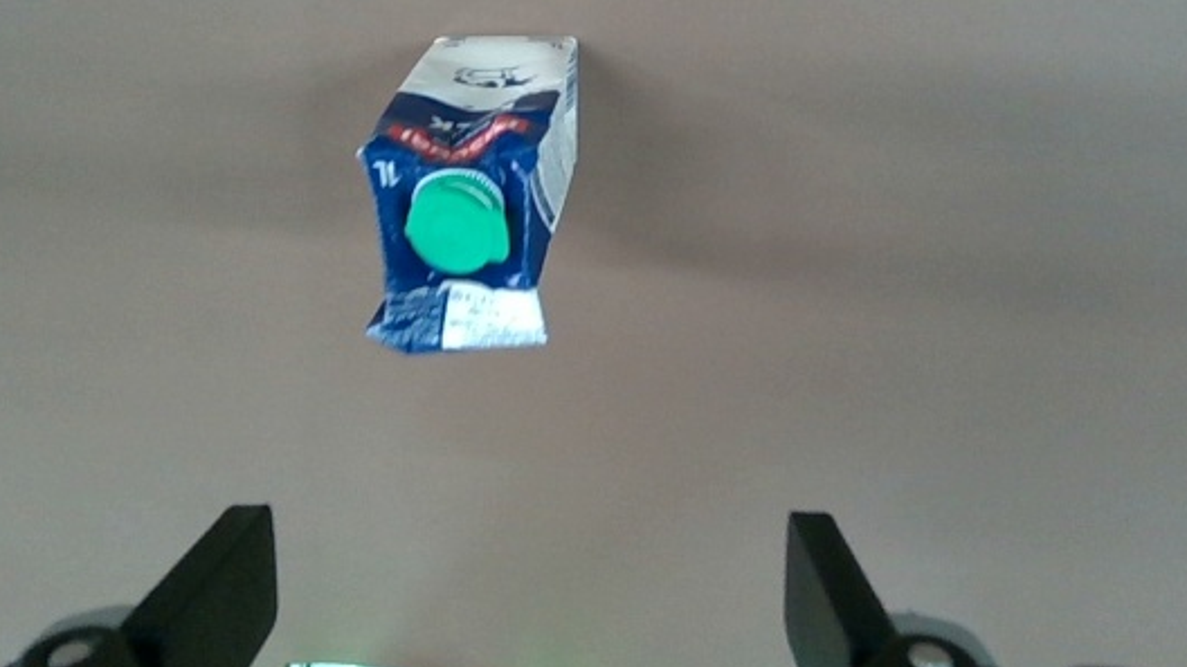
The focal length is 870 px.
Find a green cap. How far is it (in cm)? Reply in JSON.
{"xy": [457, 221], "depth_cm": 28.0}
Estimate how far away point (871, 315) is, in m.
0.513
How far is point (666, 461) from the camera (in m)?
0.557
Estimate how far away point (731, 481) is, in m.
0.562
